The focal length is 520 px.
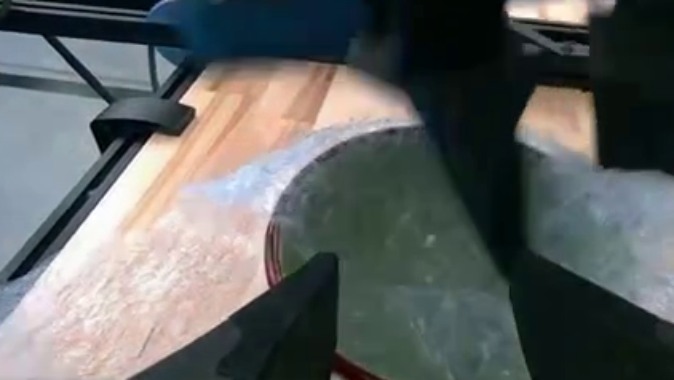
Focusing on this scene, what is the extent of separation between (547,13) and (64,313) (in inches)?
16.96

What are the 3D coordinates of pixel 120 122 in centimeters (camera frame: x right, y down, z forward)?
(-12.4, -3.9, 31.3)

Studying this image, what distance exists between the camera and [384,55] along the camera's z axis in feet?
0.367

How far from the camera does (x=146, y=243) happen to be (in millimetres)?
252

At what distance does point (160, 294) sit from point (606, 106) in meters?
0.190

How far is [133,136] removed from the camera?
31.4 cm

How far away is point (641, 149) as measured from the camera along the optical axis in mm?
146

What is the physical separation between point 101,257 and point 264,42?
0.183 m

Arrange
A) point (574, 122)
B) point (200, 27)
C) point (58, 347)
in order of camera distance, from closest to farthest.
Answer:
point (200, 27), point (58, 347), point (574, 122)

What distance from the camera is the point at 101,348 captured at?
0.214 meters

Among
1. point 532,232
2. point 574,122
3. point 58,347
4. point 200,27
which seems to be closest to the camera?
point 200,27

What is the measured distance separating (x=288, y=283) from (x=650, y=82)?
4.48 inches

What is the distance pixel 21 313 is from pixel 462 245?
189 mm

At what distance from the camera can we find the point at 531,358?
93mm

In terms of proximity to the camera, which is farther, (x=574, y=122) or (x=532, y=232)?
(x=574, y=122)

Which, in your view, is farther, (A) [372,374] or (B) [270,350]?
(A) [372,374]

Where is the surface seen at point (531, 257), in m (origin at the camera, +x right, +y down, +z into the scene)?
(0.038, 0.013, 0.099)

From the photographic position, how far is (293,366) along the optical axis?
0.069m

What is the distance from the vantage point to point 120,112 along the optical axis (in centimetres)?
31.6

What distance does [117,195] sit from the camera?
275 millimetres

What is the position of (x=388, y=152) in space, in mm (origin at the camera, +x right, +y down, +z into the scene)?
(16, -11, 158)

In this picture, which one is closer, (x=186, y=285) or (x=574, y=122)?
(x=186, y=285)
